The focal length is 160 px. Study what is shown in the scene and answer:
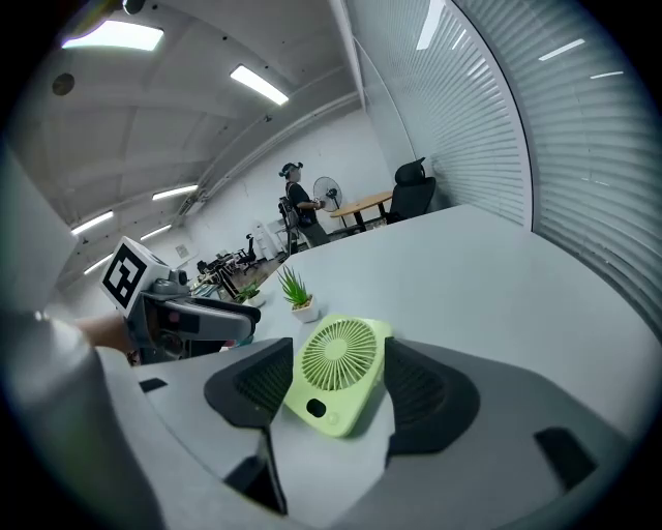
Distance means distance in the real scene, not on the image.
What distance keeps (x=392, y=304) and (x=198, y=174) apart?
5709 mm

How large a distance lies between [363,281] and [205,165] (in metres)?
5.337

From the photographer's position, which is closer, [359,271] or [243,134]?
[359,271]

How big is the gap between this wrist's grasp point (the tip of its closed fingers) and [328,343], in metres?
0.130

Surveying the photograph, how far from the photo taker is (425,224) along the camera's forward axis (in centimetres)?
56.2

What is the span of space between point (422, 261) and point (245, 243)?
5.180 metres

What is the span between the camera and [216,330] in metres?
0.121

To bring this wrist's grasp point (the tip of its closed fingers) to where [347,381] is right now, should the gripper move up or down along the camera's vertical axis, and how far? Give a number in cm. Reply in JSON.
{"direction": "down", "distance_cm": 8.6}

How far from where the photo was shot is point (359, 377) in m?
0.157

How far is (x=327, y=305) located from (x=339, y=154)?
12.091 ft

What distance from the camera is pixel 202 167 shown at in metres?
3.171

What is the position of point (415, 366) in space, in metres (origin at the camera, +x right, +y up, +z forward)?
(0.036, -0.046, 0.057)

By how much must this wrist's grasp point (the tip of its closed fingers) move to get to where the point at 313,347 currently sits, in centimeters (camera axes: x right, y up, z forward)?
(-2.5, -7.8, 11.7)

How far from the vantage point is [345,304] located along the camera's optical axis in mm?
343

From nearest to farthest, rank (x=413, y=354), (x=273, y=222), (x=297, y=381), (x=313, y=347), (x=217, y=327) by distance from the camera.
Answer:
(x=413, y=354) < (x=217, y=327) < (x=297, y=381) < (x=313, y=347) < (x=273, y=222)

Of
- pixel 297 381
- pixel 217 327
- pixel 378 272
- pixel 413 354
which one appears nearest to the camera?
pixel 413 354

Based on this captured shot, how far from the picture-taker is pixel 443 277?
285 millimetres

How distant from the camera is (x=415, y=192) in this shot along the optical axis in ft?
2.997

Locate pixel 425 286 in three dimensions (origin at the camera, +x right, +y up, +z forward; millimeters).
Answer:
(184, -48, 288)

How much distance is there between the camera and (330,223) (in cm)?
355.2

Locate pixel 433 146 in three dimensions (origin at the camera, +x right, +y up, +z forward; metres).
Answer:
(0.580, 0.677, 0.700)

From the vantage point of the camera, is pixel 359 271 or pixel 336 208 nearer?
pixel 359 271

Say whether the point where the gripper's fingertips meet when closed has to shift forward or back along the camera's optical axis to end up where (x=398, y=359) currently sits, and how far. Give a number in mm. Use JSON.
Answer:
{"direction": "back", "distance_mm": 35}

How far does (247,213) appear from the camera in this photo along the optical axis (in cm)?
409.9

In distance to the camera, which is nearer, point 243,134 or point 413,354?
point 413,354

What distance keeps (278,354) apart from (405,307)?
0.251 m

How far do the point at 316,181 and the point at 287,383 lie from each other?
357.6 cm
